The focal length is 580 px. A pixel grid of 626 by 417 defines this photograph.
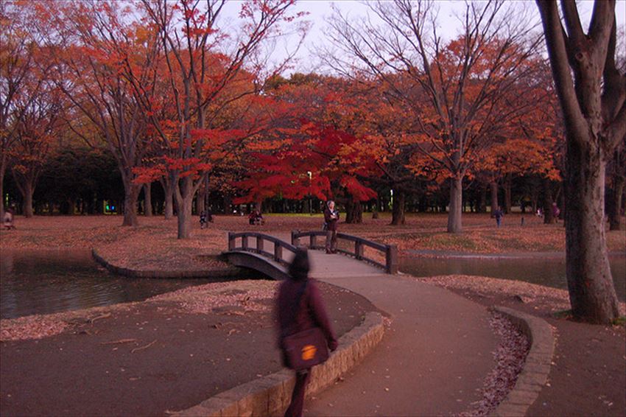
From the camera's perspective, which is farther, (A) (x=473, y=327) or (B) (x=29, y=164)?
(B) (x=29, y=164)

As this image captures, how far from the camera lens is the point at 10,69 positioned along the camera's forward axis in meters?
30.2

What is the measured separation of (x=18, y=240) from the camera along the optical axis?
28.4 meters

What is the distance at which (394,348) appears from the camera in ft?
25.4

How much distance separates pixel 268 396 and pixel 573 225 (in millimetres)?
6598

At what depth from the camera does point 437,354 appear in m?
7.50

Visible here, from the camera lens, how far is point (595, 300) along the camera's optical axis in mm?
9445

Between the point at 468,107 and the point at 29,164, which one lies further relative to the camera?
the point at 29,164

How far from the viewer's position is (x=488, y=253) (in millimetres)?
24016

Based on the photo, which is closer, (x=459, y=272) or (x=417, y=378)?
(x=417, y=378)

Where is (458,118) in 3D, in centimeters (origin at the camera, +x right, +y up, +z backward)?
(635, 394, -2534)

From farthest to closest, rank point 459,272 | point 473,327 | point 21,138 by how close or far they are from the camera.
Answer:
1. point 21,138
2. point 459,272
3. point 473,327

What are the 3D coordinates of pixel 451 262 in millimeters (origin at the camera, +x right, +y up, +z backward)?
(5131, -2001, -21469)

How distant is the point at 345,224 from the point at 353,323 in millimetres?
29415

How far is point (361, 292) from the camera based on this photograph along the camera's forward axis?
1180cm

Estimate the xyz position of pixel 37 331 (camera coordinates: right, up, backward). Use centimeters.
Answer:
(-378, -168, -797)

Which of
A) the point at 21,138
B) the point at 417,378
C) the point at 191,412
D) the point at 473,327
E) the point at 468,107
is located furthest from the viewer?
the point at 21,138

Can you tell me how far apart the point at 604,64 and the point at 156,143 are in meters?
25.0

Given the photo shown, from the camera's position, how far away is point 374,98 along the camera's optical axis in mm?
27938

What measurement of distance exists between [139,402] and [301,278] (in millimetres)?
1942

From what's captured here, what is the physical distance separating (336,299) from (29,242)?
73.4 feet

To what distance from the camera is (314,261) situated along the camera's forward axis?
55.5ft

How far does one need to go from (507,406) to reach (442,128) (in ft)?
70.7
